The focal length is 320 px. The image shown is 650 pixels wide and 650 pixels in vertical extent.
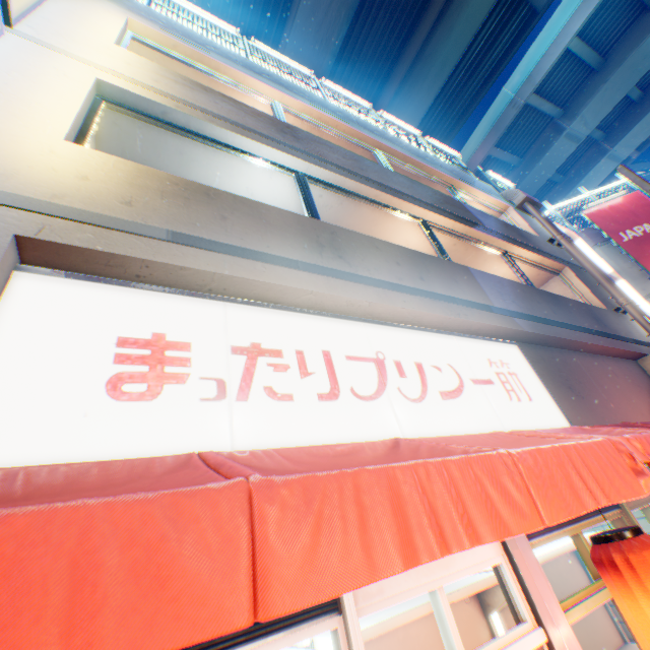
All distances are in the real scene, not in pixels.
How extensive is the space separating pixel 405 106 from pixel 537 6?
29.0ft

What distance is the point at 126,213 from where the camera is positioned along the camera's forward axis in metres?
2.79

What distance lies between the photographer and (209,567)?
827mm

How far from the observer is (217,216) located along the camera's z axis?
3.34 meters

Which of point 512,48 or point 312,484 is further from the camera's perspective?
point 512,48

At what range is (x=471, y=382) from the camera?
402cm

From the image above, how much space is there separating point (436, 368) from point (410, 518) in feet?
9.41

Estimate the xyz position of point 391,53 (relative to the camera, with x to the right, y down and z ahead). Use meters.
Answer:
(3.90, -15.94, 19.06)

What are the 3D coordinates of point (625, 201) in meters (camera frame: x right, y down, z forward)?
(13.91, -5.72, 15.06)

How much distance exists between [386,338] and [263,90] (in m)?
6.36

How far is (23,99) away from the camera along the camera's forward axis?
10.1 feet

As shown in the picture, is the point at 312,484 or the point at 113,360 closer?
the point at 312,484

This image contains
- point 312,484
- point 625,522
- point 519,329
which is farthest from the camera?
point 519,329

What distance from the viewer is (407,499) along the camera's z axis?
1.22 meters

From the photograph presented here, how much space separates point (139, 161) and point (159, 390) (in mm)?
4107

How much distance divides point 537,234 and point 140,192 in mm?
11428

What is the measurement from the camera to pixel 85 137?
344cm

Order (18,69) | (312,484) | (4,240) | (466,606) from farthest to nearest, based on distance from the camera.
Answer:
1. (466,606)
2. (18,69)
3. (4,240)
4. (312,484)

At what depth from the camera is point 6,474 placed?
129 centimetres

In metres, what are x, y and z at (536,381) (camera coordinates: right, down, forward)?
(3.13, 0.83, 4.80)

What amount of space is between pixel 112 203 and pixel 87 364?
1475 mm

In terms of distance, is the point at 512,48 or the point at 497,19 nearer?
the point at 497,19

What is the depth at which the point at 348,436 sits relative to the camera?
2.71m
